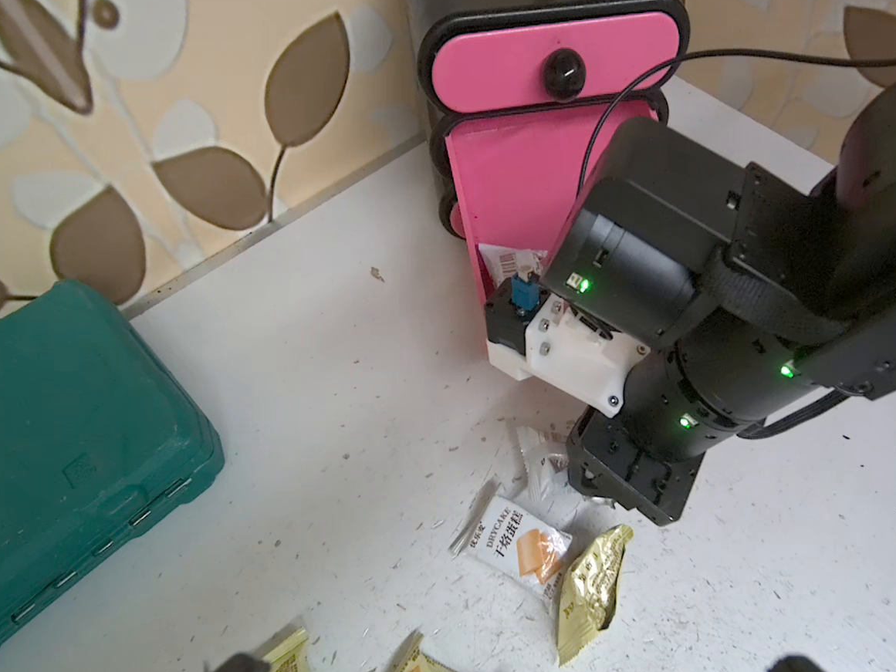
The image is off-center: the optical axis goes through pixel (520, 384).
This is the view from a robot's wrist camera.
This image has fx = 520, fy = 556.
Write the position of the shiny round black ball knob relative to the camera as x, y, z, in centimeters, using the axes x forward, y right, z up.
35.4, 2.8, 20.6
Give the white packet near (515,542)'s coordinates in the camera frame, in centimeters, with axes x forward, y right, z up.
33.9, -0.3, -9.5
